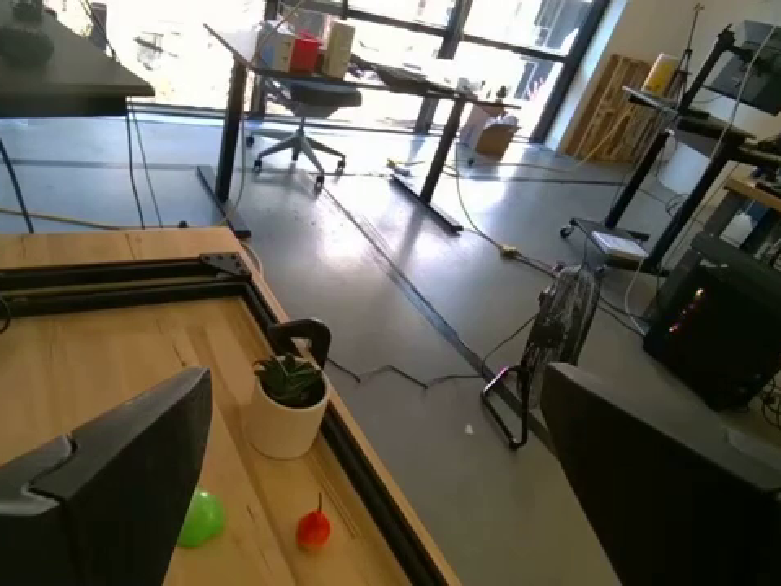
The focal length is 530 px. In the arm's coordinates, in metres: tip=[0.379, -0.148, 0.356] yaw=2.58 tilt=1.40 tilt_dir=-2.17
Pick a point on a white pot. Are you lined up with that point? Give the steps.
White pot: at (285, 399)
Spot straight below the gripper: below the picture
Error right in the picture ≈ -0.003 m
Error up in the picture ≈ 0.301 m
Picture right, in the arm's axes = (cos(yaw), sin(yaw)) = (cos(2.58), sin(2.58)) = (-0.846, 0.533)
Picture up, in the arm's axes = (-sin(yaw), cos(yaw)) = (-0.533, -0.846)
Move = error right × picture right + error up × picture up = -0.003 × (-0.846, 0.533) + 0.301 × (-0.533, -0.846) = (-0.158, -0.256) m
Target = tip + move = (0.379, -0.148) + (-0.158, -0.256) = (0.221, -0.404) m
Distance to move = √((-0.158)² + (-0.256)²) = 0.301 m
Lined up (within 0.02 m)? 0.301 ≥ 0.02, so no
